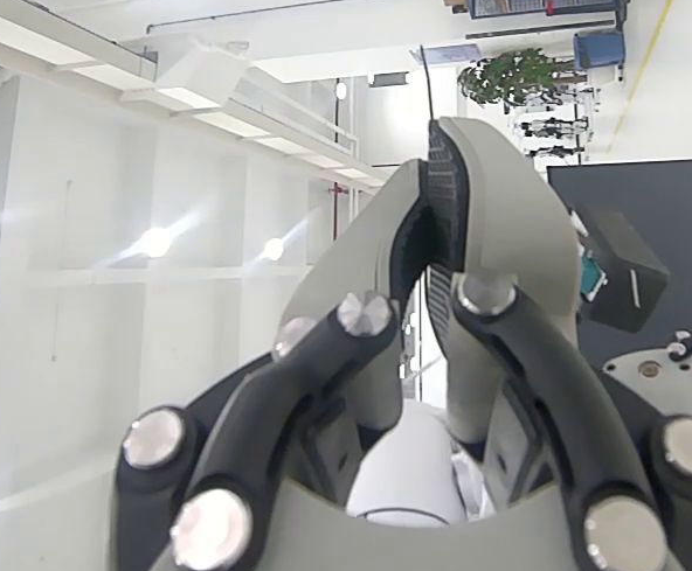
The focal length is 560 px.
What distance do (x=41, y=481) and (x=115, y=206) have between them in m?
1.703

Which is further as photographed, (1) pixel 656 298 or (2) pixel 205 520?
(1) pixel 656 298

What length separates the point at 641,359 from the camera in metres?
0.308

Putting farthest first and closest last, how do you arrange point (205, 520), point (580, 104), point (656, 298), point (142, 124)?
point (580, 104)
point (142, 124)
point (656, 298)
point (205, 520)

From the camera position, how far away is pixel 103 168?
12.488ft

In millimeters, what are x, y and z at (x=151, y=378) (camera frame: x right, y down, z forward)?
(-1332, 641, 4373)

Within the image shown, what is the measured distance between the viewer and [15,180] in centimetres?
332.4

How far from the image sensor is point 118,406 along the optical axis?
415.4 centimetres

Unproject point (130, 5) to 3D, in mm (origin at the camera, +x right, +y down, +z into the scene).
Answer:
(-1547, -2002, 3857)

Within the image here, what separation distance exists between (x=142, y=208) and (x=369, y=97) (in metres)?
2.947

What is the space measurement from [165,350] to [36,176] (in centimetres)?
159.5

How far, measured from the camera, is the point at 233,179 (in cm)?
475.3

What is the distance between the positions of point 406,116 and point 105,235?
11.023ft

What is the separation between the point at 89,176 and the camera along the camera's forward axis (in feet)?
12.206

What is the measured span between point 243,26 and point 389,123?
7.314 feet

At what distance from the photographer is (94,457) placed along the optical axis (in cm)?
402.6

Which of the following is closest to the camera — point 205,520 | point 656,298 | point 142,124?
point 205,520

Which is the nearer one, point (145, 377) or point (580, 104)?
point (145, 377)

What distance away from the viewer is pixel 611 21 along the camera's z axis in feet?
13.178

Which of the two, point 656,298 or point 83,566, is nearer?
point 656,298

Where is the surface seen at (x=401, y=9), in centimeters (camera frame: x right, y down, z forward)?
(45.7, -206.1, 387.5)

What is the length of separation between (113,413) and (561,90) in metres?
4.477

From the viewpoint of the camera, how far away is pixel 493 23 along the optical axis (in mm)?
3987
